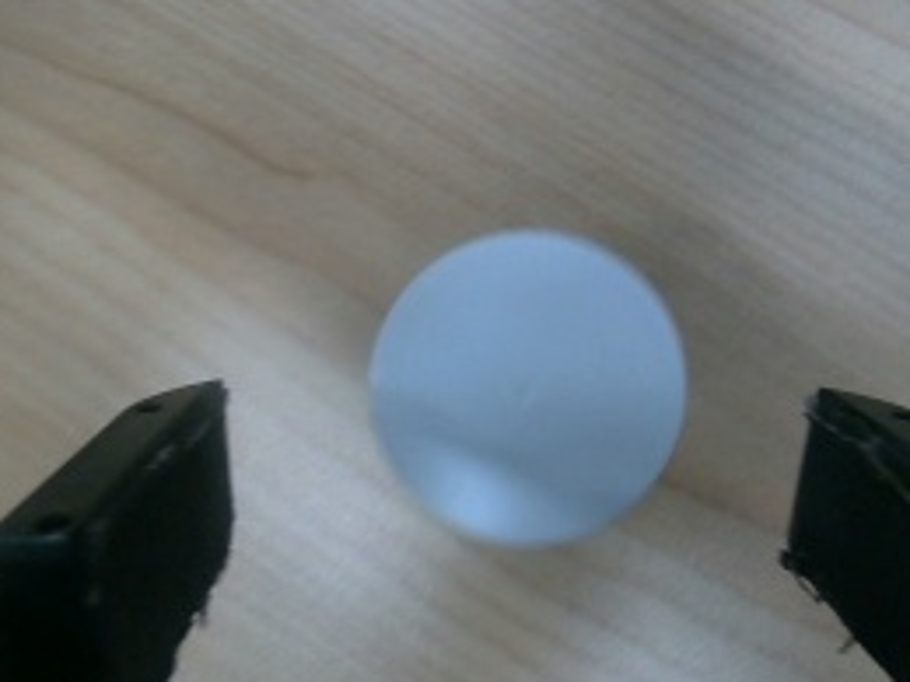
Operator: Can you tell whether the untouched small capped jar is broader than 0.7 in?
(A) Yes
(B) No
Robot: A
Operator: From where this photo was taken, how far away is the untouched small capped jar?
(A) 7.4 in
(B) 3.8 in
(C) 14.4 in
(D) 28.1 in
Robot: B
